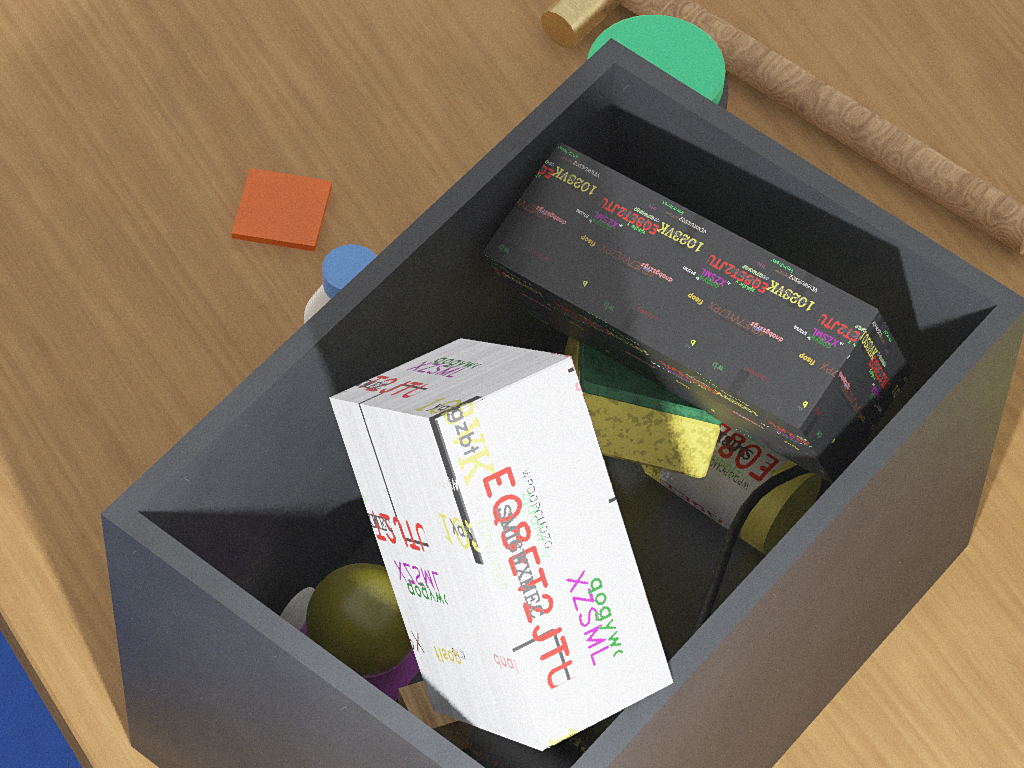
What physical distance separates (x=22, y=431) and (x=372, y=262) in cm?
29.7

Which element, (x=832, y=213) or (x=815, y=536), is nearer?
(x=815, y=536)

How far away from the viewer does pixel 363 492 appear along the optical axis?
1529 mm

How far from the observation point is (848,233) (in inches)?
65.85

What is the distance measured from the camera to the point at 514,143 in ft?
5.505

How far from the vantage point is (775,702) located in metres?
1.658

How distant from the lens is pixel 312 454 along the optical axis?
1674 millimetres

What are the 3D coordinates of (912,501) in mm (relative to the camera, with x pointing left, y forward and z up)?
(-198, 1657, -58)

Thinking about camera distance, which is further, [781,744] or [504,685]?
[781,744]

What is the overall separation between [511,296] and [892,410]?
20.9 centimetres

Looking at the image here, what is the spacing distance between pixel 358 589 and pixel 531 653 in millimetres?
195

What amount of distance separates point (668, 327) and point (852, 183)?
353mm

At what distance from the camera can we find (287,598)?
1.753 m

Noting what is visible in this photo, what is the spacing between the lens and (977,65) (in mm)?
2006

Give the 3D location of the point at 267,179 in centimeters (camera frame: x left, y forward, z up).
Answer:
(14.1, 193.4, 11.8)

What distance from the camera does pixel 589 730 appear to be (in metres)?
1.735

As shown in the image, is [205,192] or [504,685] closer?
[504,685]
